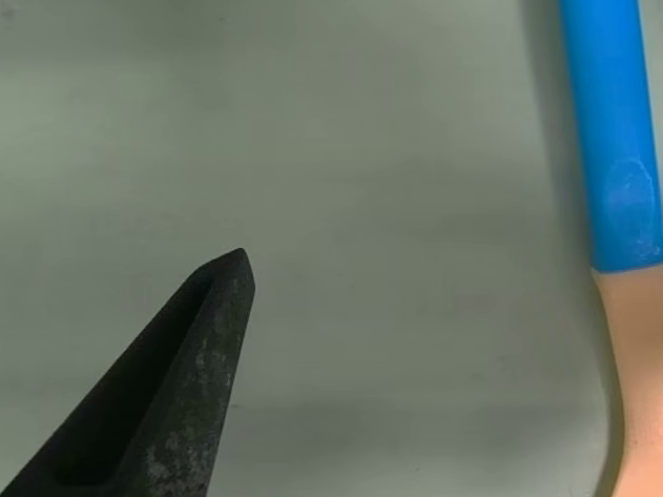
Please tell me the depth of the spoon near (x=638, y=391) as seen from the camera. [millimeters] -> 134 millimeters
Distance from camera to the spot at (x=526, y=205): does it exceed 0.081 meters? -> Yes
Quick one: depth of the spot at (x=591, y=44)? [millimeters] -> 123 millimeters
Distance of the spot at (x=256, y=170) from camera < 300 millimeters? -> Yes
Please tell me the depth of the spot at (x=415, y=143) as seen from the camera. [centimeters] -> 14.6 centimeters
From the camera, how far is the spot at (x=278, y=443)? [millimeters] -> 156 millimeters
